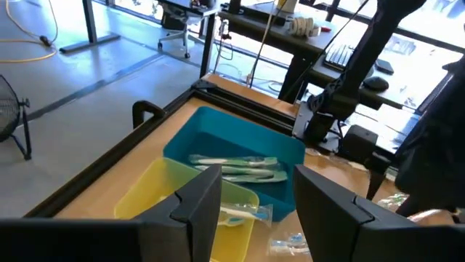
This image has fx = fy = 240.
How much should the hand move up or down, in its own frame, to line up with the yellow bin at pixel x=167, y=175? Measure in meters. 0.156 m down
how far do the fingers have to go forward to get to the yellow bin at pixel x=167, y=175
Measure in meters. roughly 0.270 m
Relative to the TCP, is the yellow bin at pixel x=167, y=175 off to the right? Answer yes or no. no
